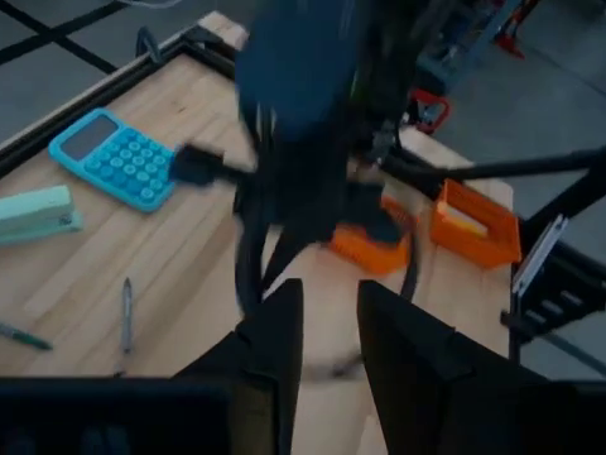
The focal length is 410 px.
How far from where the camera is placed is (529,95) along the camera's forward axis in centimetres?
354.0

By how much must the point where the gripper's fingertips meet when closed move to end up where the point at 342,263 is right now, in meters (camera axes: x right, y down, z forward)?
(0.050, 0.033, 0.499)

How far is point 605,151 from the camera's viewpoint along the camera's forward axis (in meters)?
0.61

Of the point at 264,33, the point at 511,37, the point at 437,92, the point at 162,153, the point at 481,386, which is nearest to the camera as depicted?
the point at 481,386

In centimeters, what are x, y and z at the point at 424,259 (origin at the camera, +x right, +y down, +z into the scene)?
(20.2, 5.3, 67.9)

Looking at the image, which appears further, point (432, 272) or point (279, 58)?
point (432, 272)

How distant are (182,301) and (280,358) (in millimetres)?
446

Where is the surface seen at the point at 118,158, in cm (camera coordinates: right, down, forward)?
(-24.4, -9.1, 53.6)

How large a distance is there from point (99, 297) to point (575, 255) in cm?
83.4

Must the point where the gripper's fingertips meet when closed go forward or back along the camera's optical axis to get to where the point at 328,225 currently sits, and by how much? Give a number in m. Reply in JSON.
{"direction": "forward", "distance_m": 0.151}

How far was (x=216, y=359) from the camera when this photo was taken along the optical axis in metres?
0.06

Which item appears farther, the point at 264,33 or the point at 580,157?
the point at 580,157

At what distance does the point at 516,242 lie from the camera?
0.71 meters

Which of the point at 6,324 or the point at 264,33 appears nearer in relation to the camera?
the point at 264,33

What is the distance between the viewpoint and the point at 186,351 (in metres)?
0.45

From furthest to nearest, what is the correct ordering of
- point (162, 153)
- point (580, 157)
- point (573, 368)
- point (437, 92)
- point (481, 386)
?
point (437, 92) > point (573, 368) > point (580, 157) > point (162, 153) > point (481, 386)

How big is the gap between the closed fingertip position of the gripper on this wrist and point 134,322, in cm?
40.2

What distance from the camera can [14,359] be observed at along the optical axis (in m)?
0.39

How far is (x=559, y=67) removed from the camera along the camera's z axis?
167.02 inches

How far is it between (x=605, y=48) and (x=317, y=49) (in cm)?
631.8

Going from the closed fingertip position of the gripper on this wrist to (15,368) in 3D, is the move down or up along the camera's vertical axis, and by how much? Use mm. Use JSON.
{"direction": "down", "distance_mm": 115}

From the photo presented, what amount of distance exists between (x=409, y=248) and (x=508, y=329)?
20.6cm

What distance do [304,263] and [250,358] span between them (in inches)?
20.49

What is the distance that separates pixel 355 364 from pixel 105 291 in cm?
31.4

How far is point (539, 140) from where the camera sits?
3.09 metres

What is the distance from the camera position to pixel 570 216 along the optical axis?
69.9 centimetres

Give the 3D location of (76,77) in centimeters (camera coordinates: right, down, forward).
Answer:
(-100.5, -66.3, 179.1)
